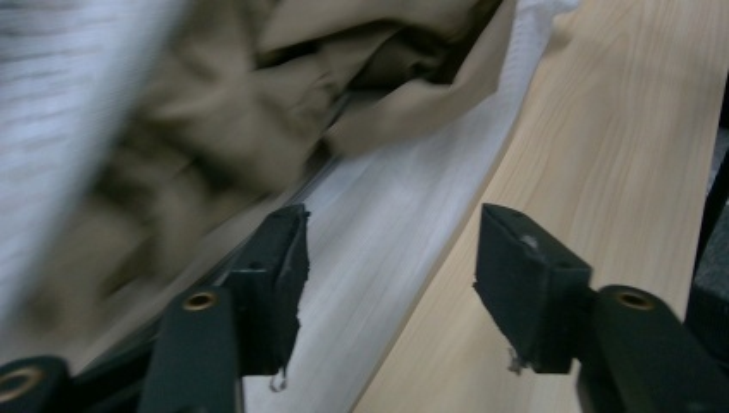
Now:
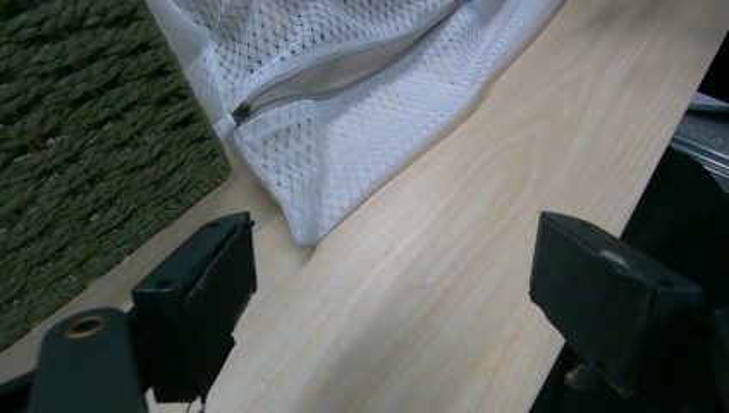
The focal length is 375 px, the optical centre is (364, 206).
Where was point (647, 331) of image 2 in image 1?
on the gripper
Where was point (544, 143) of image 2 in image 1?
[493, 398]
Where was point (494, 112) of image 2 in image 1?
[415, 333]
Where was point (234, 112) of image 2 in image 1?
out of view
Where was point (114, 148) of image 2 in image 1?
out of view
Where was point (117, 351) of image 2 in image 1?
on the gripper
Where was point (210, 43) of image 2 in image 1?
out of view
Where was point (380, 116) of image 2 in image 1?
hidden
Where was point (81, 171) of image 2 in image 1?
out of view
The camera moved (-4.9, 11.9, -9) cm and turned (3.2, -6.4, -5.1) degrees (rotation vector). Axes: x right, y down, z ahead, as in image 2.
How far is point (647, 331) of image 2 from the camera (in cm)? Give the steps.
Match in image 1: it moves with the camera, so can't triangulate
Depth by eye ≈ 6.0 cm
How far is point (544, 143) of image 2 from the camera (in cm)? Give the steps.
Match in image 1: (493, 398)
Lens distortion: small
Without the rotation = (493, 398) rotated by (-3.2, 6.4, 5.1) degrees = (527, 448)
Shift in y = 448 - 143 = 305 px
Pixels from centre = 448 - 206 = 242 px
Depth = (focal length * move down - pixels from centre * move ahead) / shift = (375 * 11.9 - 242 * (-9)) / 305 = (4462.5 - (-2178)) / 305 = 6640.5 / 305 = 21.8 cm
